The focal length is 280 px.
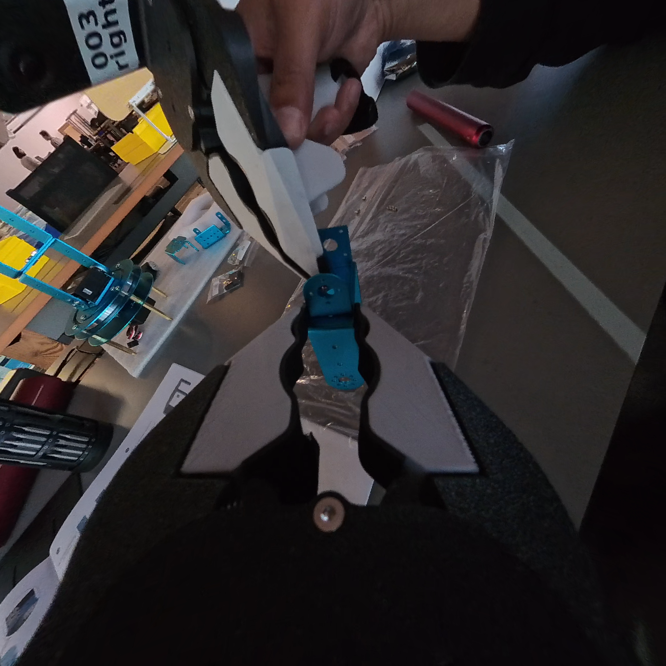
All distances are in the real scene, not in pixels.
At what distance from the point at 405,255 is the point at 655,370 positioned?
0.171 metres

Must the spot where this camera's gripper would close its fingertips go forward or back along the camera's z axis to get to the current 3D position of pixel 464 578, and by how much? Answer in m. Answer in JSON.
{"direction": "back", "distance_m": 0.109}

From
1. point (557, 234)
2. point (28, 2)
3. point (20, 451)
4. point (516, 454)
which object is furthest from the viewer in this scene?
point (20, 451)

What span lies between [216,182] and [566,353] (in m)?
0.229

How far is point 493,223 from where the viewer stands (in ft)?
0.728

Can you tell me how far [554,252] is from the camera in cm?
18.8

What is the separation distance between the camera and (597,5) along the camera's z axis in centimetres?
19.4

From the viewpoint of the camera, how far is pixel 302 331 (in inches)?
4.75

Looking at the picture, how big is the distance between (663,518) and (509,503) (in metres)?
0.121

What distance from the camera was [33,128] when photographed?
15.772 feet

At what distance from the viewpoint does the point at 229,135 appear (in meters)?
0.135

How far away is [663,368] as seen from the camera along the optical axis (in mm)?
135

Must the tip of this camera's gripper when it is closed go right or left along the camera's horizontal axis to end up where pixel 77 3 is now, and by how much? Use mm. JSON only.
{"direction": "left", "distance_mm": 109}

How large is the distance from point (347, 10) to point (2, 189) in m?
7.948

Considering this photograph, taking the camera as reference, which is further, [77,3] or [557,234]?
[557,234]

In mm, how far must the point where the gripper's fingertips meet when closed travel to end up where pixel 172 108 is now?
149

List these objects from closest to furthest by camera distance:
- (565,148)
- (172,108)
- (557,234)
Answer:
(172,108)
(557,234)
(565,148)

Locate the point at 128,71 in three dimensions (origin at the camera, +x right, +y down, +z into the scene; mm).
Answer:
(-114, -145, 155)

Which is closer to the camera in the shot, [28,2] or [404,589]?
[404,589]

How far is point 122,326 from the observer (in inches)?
13.72

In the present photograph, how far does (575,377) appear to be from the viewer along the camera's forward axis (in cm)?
15.0

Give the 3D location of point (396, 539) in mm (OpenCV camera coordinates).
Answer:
(11, 36, 48)

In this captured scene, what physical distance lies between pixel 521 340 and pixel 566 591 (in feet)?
0.502

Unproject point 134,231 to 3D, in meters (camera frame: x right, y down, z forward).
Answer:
(-0.790, -0.404, 1.109)

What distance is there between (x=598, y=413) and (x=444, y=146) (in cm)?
28.7

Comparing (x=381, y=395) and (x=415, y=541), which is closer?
(x=415, y=541)

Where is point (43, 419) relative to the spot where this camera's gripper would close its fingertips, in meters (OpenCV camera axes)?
(-0.297, 0.103, 0.133)
